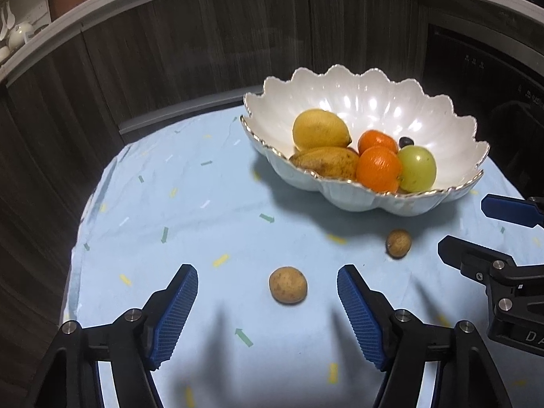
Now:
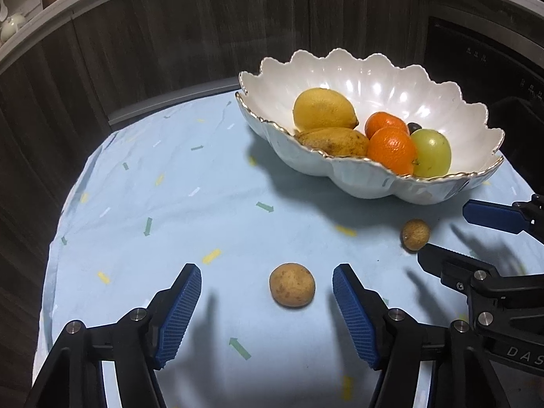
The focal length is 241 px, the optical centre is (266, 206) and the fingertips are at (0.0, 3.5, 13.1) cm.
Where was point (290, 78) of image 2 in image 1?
[291, 96]
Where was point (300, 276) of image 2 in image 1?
[294, 277]
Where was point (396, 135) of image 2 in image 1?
[381, 154]
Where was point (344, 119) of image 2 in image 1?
[338, 139]
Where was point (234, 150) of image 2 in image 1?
[239, 165]
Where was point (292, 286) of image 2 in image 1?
[287, 285]
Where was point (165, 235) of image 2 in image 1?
[180, 243]
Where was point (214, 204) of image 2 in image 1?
[222, 215]
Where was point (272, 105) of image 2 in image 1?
[274, 124]
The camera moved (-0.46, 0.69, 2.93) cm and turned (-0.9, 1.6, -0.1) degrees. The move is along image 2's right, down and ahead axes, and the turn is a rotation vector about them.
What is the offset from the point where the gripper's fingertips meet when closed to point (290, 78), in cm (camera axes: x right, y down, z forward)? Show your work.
Same point in image 1: (291, 96)
Lens distortion: too large to triangulate
Depth by eye ≈ 27.9 cm
Right of the camera ≈ 3.1 cm
Down from the camera ≈ -16.5 cm
Offset = (right, down, depth) − fingertips = (3.1, -16.5, 27.9) − (0.0, 3.5, 13.1) = (3.1, -20.0, 14.8) cm
Between the fingers? no
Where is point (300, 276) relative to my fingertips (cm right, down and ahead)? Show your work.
Same point in image 1: (294, 277)
Lens distortion: small
With the camera's turn undone = (294, 277) rotated by (0.9, -1.6, 0.1) degrees = (287, 273)
Disparity in x = 287 − 300 = -13 px
Pixels from centre = 287 − 266 = 21 px
Depth = (focal length × move right − pixels from centre × move ahead) ÷ disparity = (241 × (-0.46) − 21 × 2.93) ÷ (-13) = (-110.86 − 61.53) ÷ (-13) = -172.39 ÷ (-13) = 13.3 cm
Right of the camera ≈ 1.9 cm
Down from the camera ≈ 4.0 cm
Offset = (right, down, depth) − fingertips = (1.9, 4.0, 13.3) − (0.0, 3.5, 13.1) = (1.9, 0.5, 0.2) cm
Between the fingers? yes
